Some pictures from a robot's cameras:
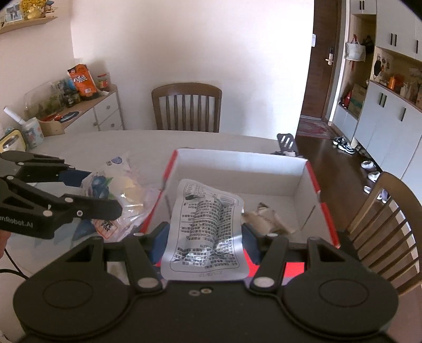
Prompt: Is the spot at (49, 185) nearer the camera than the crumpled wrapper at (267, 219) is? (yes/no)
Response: No.

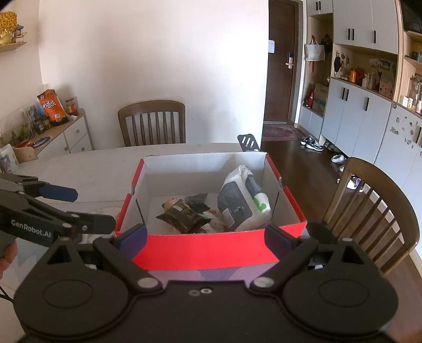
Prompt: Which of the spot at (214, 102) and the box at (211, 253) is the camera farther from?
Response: spot at (214, 102)

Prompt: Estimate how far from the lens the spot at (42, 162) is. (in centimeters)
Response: 63.8

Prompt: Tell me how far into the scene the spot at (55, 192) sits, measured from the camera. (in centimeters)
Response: 19.2

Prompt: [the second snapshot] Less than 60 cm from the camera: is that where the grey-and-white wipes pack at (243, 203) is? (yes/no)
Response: Yes.

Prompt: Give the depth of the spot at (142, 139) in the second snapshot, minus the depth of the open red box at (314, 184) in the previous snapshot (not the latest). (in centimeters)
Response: 98.1

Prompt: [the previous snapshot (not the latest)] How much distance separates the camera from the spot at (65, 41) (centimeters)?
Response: 83.8

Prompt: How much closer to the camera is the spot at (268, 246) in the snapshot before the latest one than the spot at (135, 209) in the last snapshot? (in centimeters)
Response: 23.5

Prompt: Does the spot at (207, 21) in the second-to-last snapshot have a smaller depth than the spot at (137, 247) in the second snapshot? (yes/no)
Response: No.

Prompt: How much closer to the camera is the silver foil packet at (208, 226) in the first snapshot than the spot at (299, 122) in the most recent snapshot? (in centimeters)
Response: 264.6

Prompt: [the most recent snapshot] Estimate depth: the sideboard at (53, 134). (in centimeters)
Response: 85.7

